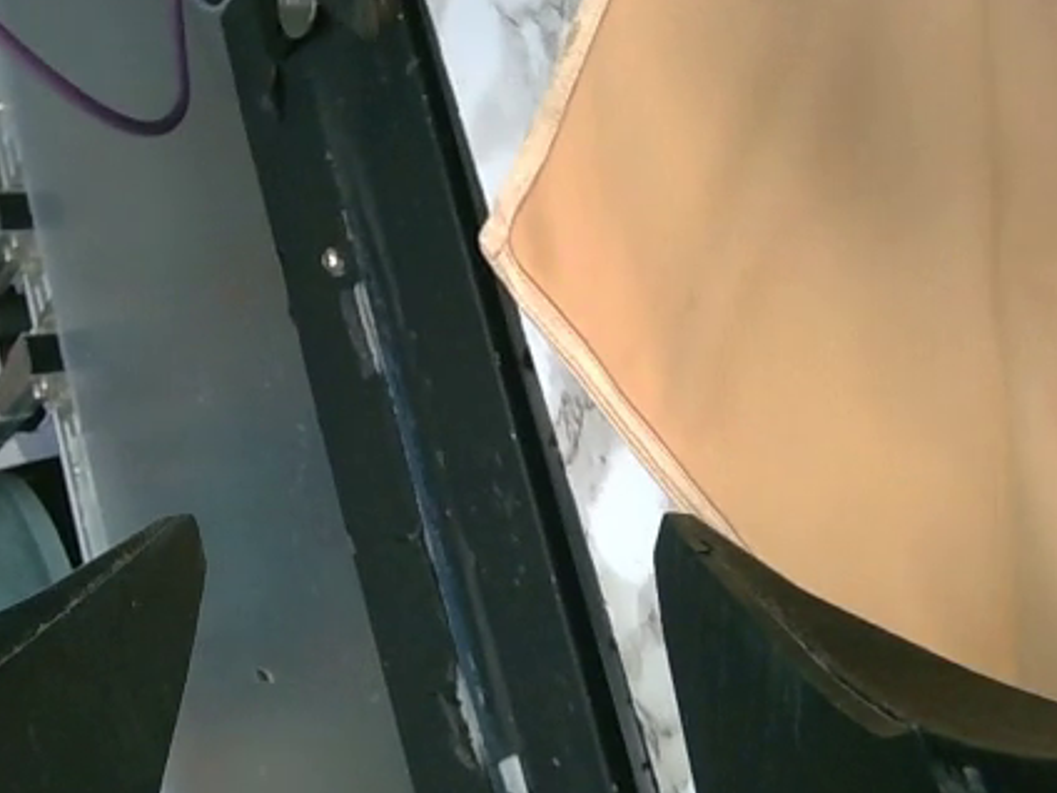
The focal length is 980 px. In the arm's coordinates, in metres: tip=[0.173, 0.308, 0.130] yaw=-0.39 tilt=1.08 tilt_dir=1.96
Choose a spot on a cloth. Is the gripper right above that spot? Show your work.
Cloth: at (876, 218)
Where the gripper would land: (853, 433)
Error right in the picture ≈ 0.003 m
Error up in the picture ≈ 0.048 m
Picture right, in the arm's axes = (cos(yaw), sin(yaw)) = (cos(-0.39), sin(-0.39)) = (0.925, -0.380)
Picture up, in the arm's axes = (-sin(yaw), cos(yaw)) = (0.380, 0.925)
Move = error right · picture right + error up · picture up = 0.003 · (0.925, -0.380) + 0.048 · (0.380, 0.925) = (0.021, 0.043) m
New position = tip + move = (0.173, 0.308) + (0.021, 0.043) = (0.194, 0.351) m
Distance to move = √(0.021² + 0.043²) = 0.048 m
Lined up (within 0.02 m)? 0.048 ≥ 0.02, so no
